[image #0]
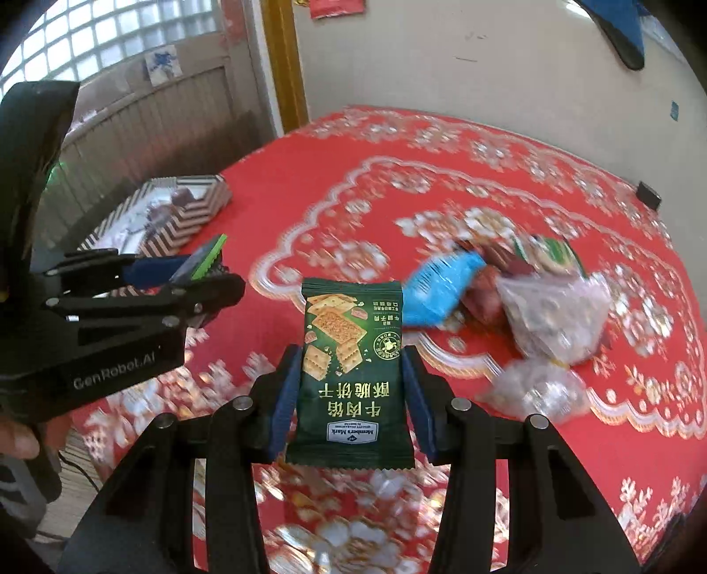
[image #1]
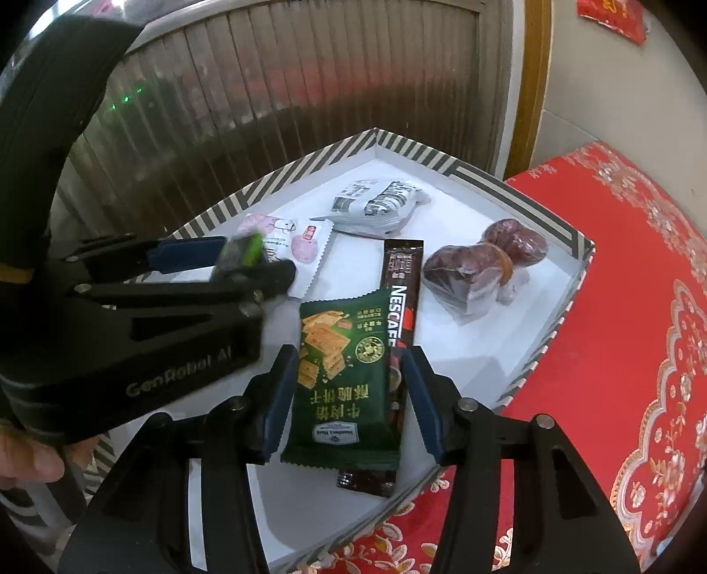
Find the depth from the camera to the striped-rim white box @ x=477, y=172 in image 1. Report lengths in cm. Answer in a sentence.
From where the picture was taken, the striped-rim white box @ x=477, y=172 in image 1 is about 17.8 cm away.
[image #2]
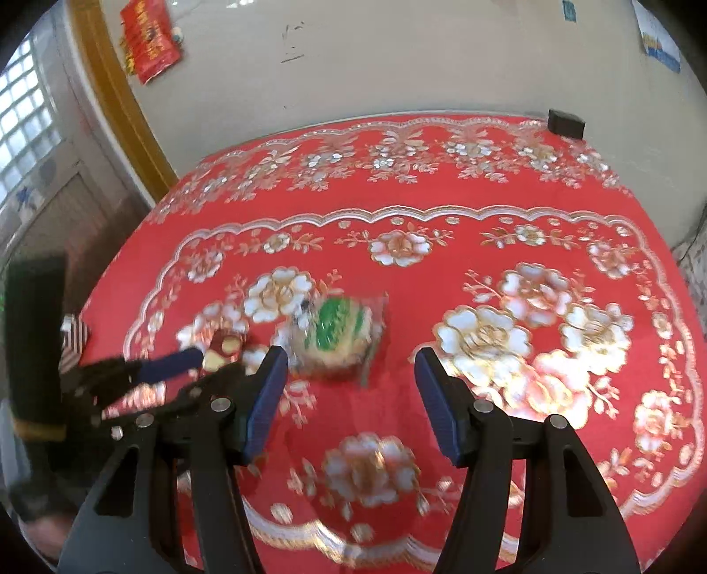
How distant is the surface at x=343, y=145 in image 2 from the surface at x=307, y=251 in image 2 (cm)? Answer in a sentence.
Between the surface at x=307, y=251 in image 2 and the surface at x=343, y=145 in image 2, the distance is 23.1 cm.
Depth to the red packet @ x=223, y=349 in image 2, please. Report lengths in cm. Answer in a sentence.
The red packet @ x=223, y=349 in image 2 is at a depth of 17.9 cm.
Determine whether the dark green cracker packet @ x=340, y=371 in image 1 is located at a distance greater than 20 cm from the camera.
No.
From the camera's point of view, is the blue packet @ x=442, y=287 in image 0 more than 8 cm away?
Yes.
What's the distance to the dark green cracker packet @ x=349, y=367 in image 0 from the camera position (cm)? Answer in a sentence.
Seen from the camera, the dark green cracker packet @ x=349, y=367 in image 0 lies at a depth of 11.5 cm.
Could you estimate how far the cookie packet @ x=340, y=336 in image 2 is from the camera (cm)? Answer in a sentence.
The cookie packet @ x=340, y=336 in image 2 appears at a camera distance of 15.3 cm.
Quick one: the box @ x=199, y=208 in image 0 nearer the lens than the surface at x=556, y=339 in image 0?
No.
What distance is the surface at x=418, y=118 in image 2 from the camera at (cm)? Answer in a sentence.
The surface at x=418, y=118 in image 2 has a depth from the camera of 39.7 cm.
